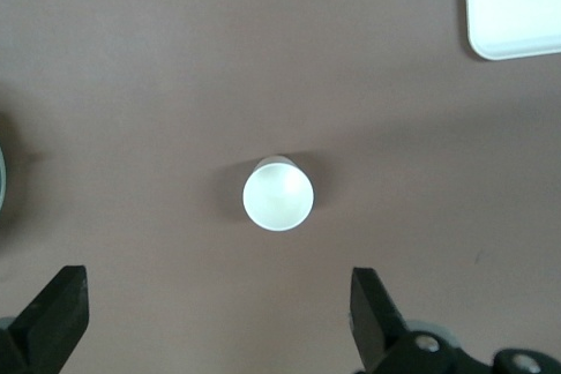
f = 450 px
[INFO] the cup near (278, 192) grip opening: 3.0 inches
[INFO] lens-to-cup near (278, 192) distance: 19.2 inches
